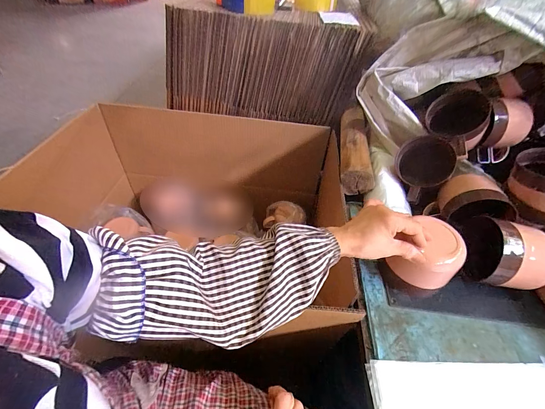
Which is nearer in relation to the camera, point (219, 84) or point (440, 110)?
point (440, 110)

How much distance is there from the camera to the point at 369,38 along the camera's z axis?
0.626 m

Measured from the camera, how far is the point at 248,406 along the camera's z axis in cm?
40.8

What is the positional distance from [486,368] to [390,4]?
72.2cm

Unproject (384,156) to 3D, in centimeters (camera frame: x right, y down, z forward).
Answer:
(25.7, -11.0, 62.2)

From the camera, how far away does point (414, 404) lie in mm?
349

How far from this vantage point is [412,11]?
573 mm

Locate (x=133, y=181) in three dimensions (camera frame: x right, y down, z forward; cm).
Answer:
(-49.5, -8.1, 96.6)

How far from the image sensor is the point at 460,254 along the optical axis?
0.396 m

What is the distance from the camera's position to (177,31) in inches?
32.73

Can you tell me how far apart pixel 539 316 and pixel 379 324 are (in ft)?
0.841

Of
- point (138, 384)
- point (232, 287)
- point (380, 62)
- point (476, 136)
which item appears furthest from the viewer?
point (380, 62)

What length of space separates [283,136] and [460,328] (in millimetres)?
605

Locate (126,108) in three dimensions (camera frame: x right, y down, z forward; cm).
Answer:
(-43.2, -28.4, 80.0)

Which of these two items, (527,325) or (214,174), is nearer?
(527,325)

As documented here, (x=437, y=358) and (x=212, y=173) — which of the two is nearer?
(x=437, y=358)

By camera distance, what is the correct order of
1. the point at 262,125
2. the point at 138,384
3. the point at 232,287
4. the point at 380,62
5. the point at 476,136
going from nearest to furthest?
the point at 232,287 → the point at 138,384 → the point at 476,136 → the point at 380,62 → the point at 262,125

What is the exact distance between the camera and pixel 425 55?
55.6 cm

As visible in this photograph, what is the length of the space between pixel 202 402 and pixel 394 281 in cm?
35.3

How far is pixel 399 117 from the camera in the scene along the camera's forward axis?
59.4 cm

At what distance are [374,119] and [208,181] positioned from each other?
0.585 m

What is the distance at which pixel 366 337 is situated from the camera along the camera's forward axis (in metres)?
0.404

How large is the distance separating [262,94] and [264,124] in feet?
0.321
